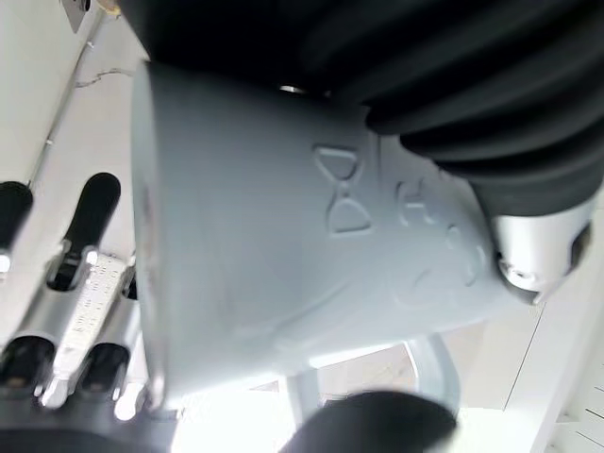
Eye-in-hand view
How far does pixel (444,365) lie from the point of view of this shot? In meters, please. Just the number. 0.086
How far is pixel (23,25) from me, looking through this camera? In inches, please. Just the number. 12.9
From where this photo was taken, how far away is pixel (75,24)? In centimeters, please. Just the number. 45.2
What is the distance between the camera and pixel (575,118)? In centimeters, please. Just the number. 4.7
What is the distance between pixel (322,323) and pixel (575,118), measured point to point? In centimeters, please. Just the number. 5.5
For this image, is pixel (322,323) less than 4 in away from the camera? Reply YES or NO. YES
